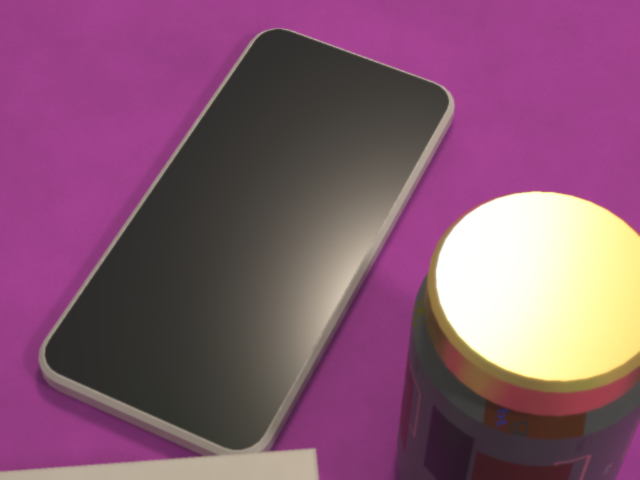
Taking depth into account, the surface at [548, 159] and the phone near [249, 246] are 0.11 m apart.
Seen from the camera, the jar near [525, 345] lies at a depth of 0.33 m.
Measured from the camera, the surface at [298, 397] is 0.43 m away.
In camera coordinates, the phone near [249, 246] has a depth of 0.45 m.
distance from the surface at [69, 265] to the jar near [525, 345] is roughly 0.18 m
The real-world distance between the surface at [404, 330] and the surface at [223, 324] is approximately 0.06 m.
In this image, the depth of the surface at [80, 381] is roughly 0.42 m.
